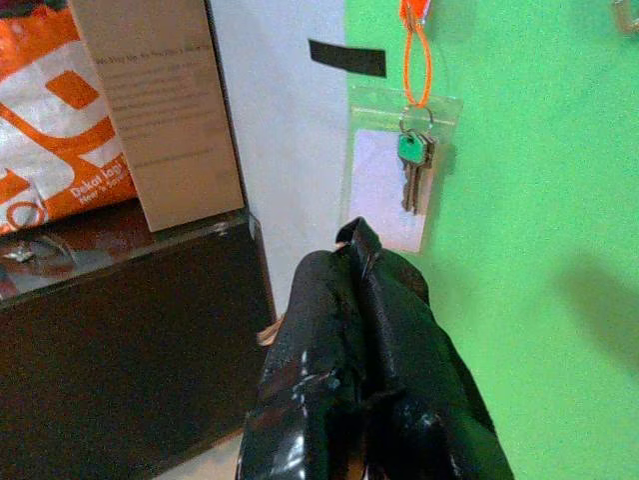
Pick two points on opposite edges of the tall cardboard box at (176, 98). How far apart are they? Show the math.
True size ~ 15.8 cm
Opposite edges: (111, 116), (221, 86)
Size in the image = sqrt((221 - 111)**2 + (116 - 86)**2) = 114 px
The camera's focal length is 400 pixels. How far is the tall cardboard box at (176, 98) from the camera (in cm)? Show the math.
Depth = focal length * true size / size in the image = 400 * 15.8 / 114 = 55.4 cm
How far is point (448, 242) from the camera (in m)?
0.259
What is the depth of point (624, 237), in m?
0.165
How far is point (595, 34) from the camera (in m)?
0.153
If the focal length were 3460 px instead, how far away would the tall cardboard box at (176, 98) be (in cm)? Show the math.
Depth = focal length * true size / size in the image = 3460 * 15.8 / 114 = 479.5 cm
